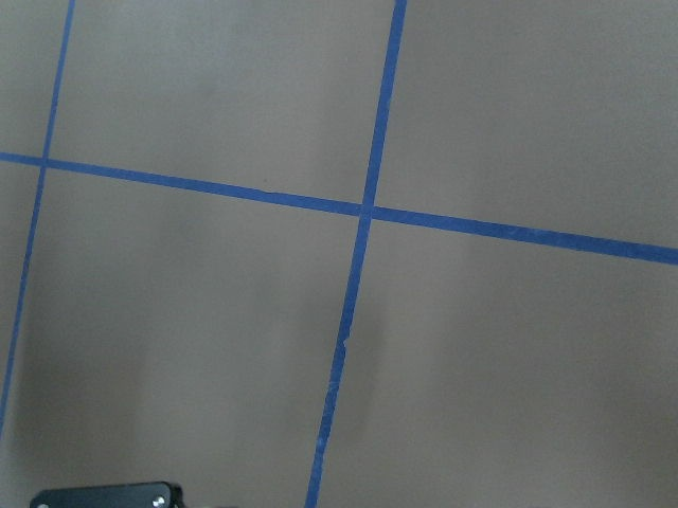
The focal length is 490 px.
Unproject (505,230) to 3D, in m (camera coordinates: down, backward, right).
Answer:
(-0.015, -0.338, 0.115)

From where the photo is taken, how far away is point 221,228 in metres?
0.441

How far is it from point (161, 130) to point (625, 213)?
0.406 meters

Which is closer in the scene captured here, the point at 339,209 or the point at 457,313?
the point at 457,313

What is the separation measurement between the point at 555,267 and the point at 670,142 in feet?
0.333

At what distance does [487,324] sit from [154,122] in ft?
1.207

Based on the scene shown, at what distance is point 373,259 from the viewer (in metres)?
0.378

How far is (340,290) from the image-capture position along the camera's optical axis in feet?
1.273

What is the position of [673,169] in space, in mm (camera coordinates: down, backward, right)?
(-51, -299, 205)

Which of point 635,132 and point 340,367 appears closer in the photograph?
point 635,132

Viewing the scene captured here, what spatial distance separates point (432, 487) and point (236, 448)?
0.562 feet

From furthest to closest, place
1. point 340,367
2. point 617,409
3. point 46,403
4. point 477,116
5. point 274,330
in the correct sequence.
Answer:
point 46,403 > point 274,330 > point 340,367 > point 477,116 > point 617,409

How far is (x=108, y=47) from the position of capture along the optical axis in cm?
52.0

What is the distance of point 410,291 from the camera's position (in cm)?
36.4

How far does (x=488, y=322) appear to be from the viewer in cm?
33.9

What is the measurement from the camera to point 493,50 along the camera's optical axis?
1.144ft

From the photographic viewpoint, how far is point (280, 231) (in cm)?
41.5

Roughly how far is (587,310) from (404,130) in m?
0.181

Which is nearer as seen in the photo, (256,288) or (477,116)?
(477,116)

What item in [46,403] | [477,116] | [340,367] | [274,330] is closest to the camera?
[477,116]

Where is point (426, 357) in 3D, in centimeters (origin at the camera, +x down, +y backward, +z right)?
(7.7, -35.6, 6.4)

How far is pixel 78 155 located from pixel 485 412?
47.9 cm

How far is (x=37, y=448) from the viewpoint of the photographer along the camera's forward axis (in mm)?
531
